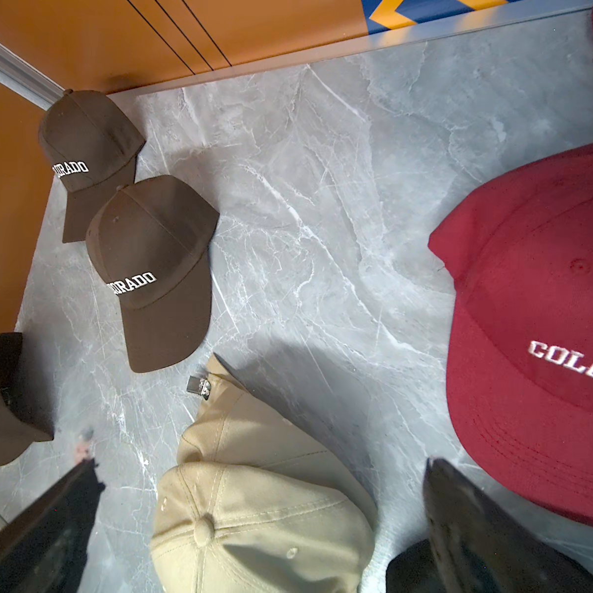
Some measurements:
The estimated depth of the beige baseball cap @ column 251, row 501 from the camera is 23.2 centimetres.
